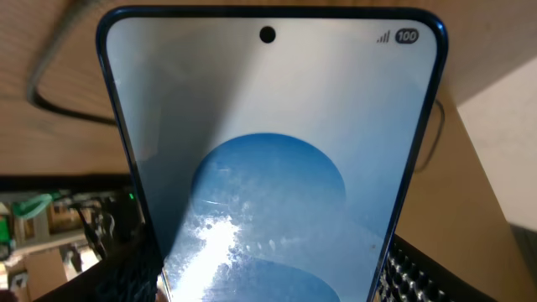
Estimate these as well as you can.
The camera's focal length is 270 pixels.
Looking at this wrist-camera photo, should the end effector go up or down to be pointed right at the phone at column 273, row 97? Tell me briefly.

Looks like up.

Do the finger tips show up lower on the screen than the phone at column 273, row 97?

Yes.

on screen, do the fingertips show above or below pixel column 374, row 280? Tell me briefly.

In the picture, the fingertips are above pixel column 374, row 280.

